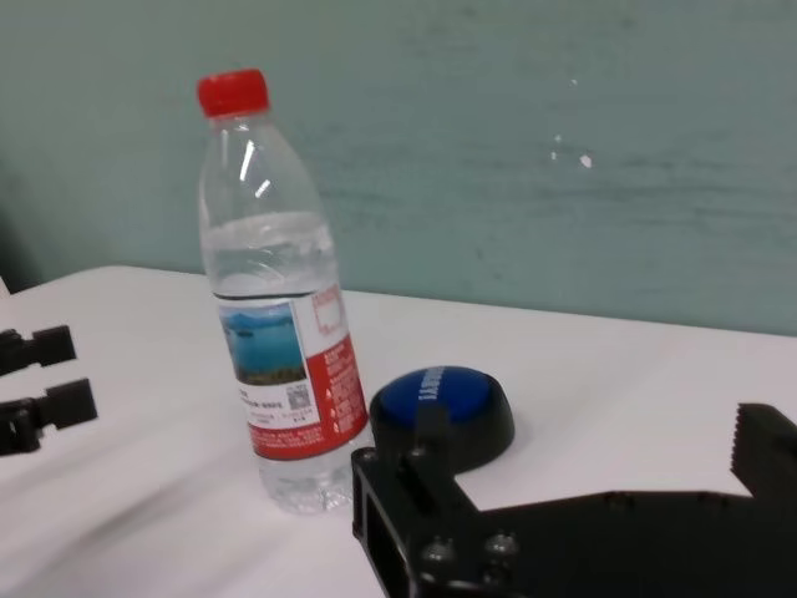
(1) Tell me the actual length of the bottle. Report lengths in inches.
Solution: 8.7 inches or so.
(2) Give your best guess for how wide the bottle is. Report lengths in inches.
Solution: Probably around 2.3 inches.
